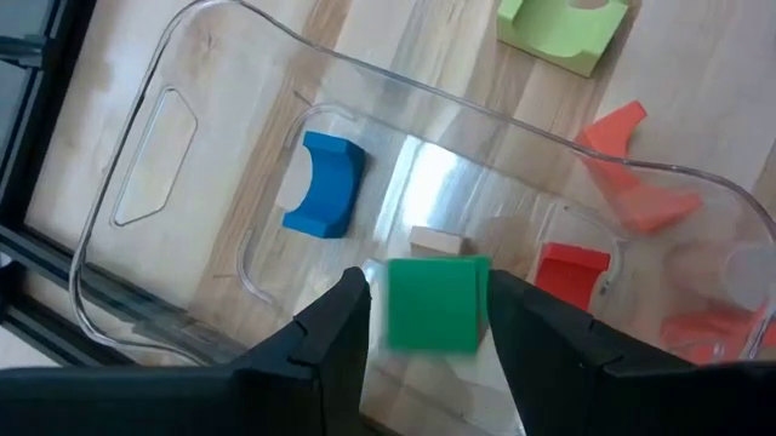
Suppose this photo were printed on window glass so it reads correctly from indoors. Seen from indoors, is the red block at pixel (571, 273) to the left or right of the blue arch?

right

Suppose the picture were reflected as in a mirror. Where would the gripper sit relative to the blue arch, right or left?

left

